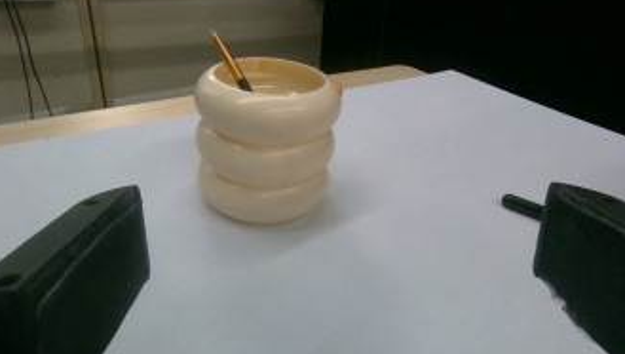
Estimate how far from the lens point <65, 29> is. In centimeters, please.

124.1 centimeters

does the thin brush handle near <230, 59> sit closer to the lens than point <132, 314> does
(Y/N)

N

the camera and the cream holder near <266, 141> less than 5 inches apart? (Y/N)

N

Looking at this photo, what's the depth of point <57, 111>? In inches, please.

52.7 inches

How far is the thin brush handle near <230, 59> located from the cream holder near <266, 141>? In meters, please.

0.076 meters

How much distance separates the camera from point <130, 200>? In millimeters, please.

78 millimeters

